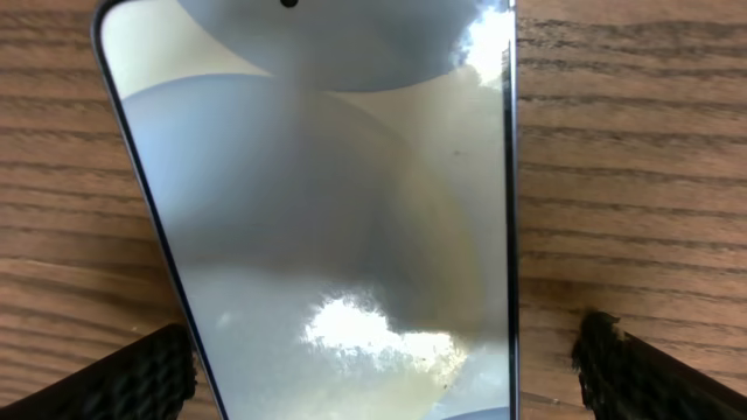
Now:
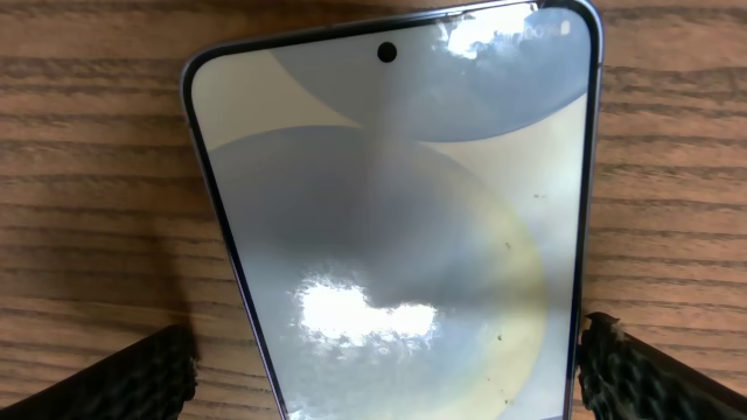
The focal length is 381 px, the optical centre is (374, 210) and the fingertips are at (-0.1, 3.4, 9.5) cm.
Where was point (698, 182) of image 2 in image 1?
[649, 150]
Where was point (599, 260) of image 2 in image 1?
[545, 235]
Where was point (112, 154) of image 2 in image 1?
[42, 108]
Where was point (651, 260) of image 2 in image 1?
[604, 237]
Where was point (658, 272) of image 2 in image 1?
[613, 251]
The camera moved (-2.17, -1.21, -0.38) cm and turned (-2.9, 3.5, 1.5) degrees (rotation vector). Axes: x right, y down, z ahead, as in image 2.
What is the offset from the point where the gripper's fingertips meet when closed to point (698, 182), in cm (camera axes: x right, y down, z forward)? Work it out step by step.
Match in image 1: (649, 150)
Lens distortion: small
With the camera's turn undone = (649, 150) rotated by (2.9, -3.5, -1.5) degrees = (616, 126)
Parallax in x = 616 - 698 = -82 px
Pixels from centre = 616 - 374 = 242 px
Depth = (focal length × move right - pixels from centre × move ahead) / parallax = (381 × (-2.17) - 242 × (-0.38)) / (-82) = (-826.77 - (-91.96)) / (-82) = -734.81 / (-82) = 9.0 cm
Right of the camera = (x - centre x) × depth / focal length = (698 - 374) × 9.0 / 381 = 7.7 cm
Down from the camera = (y - centre y) × depth / focal length = (182 - 210) × 9.0 / 381 = -0.7 cm
Offset = (right, down, depth) - fingertips = (7.7, -0.7, 9.0) - (-0.1, 3.4, 9.5) = (7.8, -4.1, -0.5) cm
Between the fingers? no
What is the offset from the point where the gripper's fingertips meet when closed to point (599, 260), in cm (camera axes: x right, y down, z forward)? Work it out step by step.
Match in image 1: (545, 235)
Lens distortion: small
With the camera's turn undone = (545, 235) rotated by (2.9, -3.5, -1.5) degrees = (518, 211)
Parallax in x = 518 - 599 = -81 px
Pixels from centre = 518 - 374 = 144 px
Depth = (focal length × move right - pixels from centre × move ahead) / parallax = (381 × (-2.17) - 144 × (-0.38)) / (-81) = (-826.77 - (-54.72)) / (-81) = -772.05 / (-81) = 9.5 cm
Right of the camera = (x - centre x) × depth / focal length = (599 - 374) × 9.5 / 381 = 5.6 cm
Down from the camera = (y - centre y) × depth / focal length = (260 - 210) × 9.5 / 381 = 1.2 cm
Offset = (right, down, depth) - fingertips = (5.6, 1.2, 9.5) - (-0.1, 3.4, 9.5) = (5.7, -2.2, 0.0) cm
Between the fingers? no
